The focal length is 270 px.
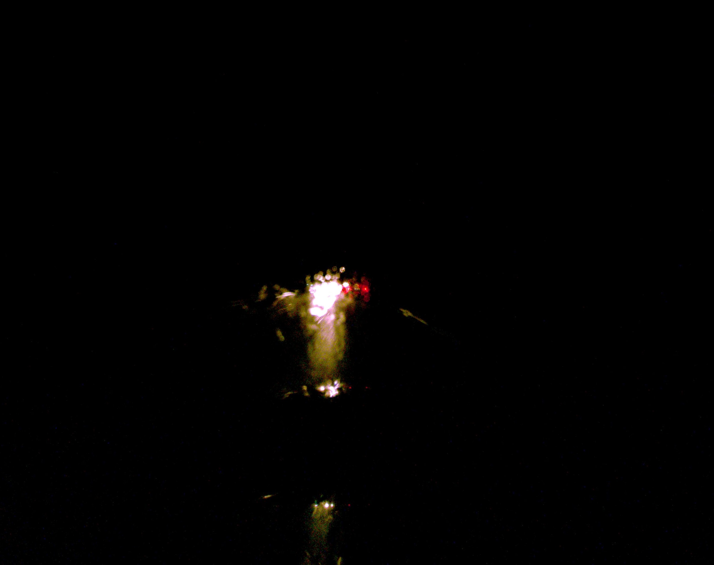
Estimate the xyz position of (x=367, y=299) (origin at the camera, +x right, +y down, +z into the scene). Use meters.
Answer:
(0.46, 1.60, 23.23)

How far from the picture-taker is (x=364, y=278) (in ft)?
76.6

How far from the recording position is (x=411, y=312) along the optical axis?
12.2 meters

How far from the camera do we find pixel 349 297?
76.7ft

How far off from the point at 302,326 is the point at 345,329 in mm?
1807

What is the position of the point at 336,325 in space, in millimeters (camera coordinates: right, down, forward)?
(-866, 1525, 9187)

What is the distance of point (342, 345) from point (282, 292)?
117 ft

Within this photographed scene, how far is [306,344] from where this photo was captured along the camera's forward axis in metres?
6.58

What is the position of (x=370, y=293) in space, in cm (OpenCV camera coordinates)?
(76, 108, 2351)

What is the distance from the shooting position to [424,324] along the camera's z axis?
9152 millimetres

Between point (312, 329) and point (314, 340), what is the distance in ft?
5.97

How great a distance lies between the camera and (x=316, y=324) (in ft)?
32.4

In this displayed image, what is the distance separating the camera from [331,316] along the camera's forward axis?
1214 cm

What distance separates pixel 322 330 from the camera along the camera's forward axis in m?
8.33

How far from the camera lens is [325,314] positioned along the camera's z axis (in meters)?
12.4

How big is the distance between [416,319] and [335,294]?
23289 mm
